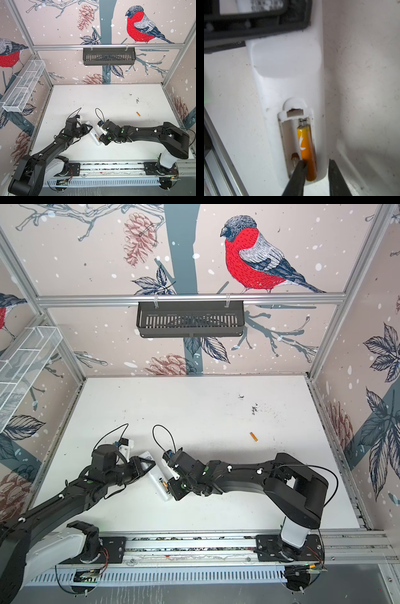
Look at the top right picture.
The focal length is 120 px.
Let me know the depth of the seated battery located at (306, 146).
Maybe 8.7 centimeters.
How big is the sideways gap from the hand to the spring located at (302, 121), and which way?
1.0 centimeters to the left, approximately.
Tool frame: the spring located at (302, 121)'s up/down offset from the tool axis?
Go 3.4 centimeters up.
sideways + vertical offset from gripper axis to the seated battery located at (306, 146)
It needs 0.7 centimeters to the left and 1.9 centimeters up.
